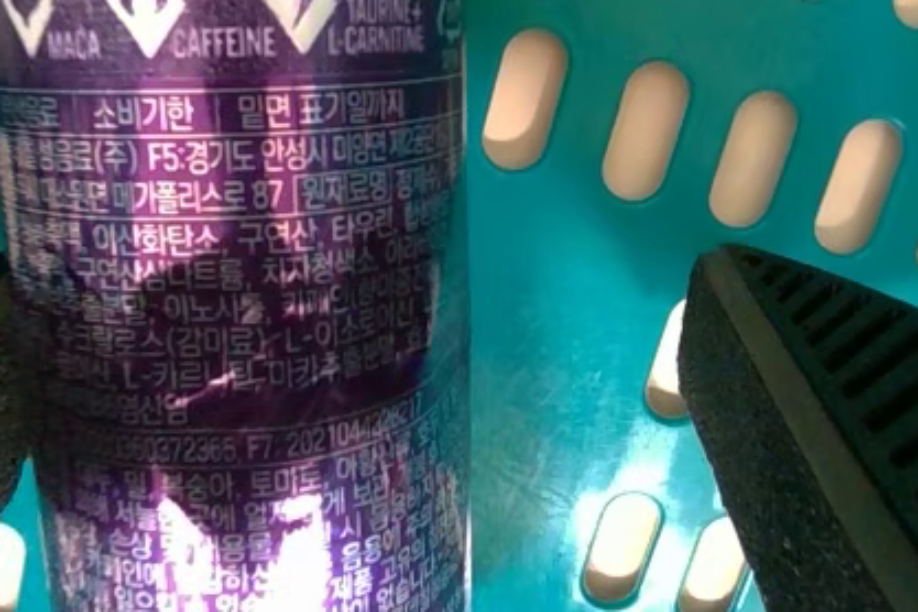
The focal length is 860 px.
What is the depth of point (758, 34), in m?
0.132
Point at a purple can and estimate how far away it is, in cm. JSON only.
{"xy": [236, 342], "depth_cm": 8.5}
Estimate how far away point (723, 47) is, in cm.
13.2
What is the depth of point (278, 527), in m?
0.089
